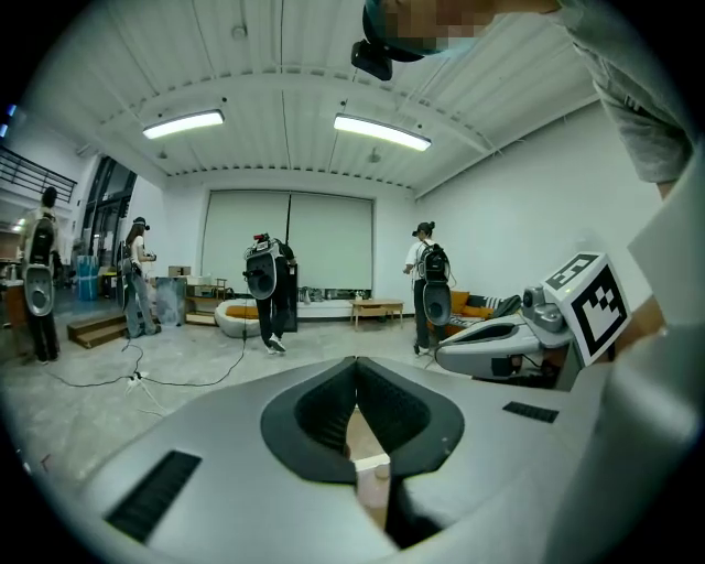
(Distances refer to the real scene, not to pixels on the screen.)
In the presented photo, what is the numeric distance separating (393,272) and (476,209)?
2.081 meters

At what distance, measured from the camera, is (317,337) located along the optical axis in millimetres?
2337

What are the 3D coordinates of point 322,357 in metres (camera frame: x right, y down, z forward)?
(-0.347, 0.886, 1.755)

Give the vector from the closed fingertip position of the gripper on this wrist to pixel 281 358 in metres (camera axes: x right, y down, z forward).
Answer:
(-0.770, 0.796, 1.484)

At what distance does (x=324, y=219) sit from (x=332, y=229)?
0.901 feet

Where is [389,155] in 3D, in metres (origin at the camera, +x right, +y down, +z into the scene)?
(0.644, -2.186, 2.516)

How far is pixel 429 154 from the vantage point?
7.443ft

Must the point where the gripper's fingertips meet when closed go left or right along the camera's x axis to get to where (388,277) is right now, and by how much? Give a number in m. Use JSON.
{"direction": "right", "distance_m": 0.776}

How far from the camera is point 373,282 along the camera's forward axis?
11.890 feet

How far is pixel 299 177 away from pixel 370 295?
9.935 feet

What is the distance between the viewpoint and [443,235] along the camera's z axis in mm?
3265

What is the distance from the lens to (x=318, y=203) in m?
3.404

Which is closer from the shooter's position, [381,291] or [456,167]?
[456,167]

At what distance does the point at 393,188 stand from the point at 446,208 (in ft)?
4.227

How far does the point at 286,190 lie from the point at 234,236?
4.983ft

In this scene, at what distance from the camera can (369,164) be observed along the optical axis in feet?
9.411

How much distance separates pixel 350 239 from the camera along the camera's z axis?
3574 millimetres

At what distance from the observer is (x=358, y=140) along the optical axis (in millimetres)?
2216

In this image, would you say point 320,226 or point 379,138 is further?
point 320,226

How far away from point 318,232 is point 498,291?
11.309 feet

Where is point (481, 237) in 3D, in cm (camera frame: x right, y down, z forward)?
(218.8, -70.9, 236.7)

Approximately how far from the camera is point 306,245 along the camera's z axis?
3.384m

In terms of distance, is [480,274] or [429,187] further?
[429,187]

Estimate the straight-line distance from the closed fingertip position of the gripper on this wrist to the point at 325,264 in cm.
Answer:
343.3

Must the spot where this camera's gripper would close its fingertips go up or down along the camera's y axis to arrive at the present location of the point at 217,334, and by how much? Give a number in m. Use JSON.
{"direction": "down", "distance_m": 0.703}
